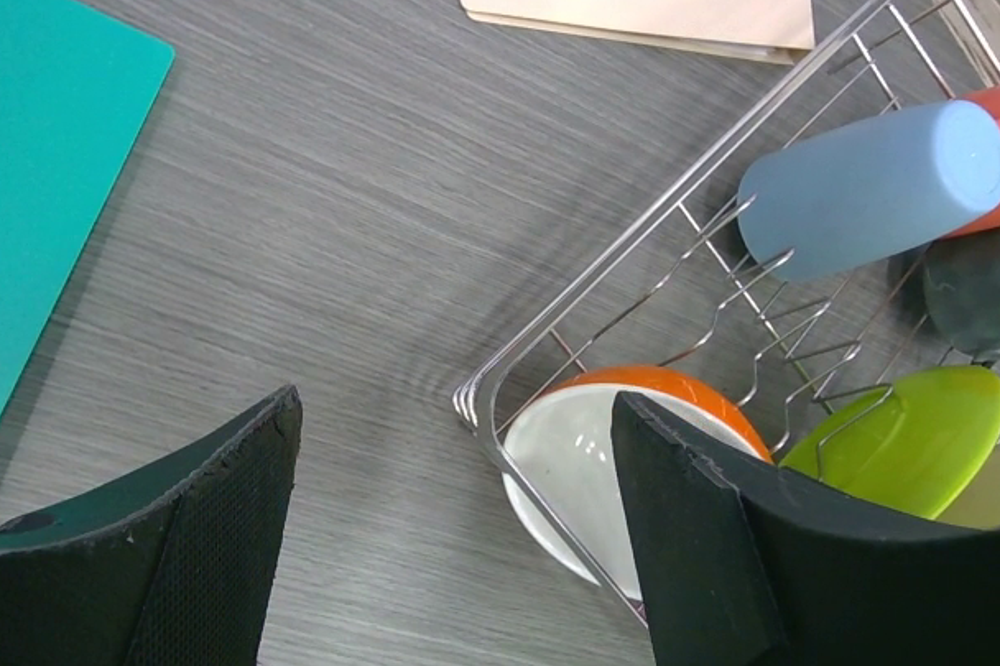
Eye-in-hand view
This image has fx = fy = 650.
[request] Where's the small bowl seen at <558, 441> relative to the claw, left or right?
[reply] right
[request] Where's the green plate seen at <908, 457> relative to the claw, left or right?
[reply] right
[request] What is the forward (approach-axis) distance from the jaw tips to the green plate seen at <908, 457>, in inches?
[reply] 1.7
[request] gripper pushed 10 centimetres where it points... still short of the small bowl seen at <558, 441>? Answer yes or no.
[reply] no
